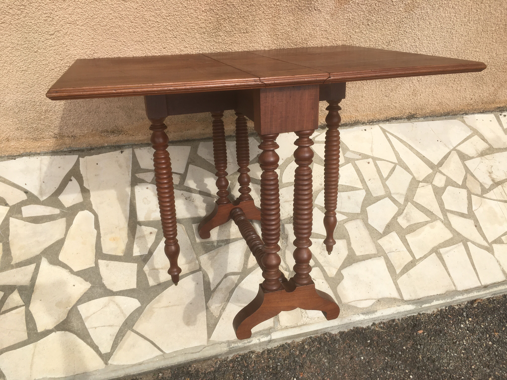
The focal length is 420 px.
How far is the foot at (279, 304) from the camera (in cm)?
122.0
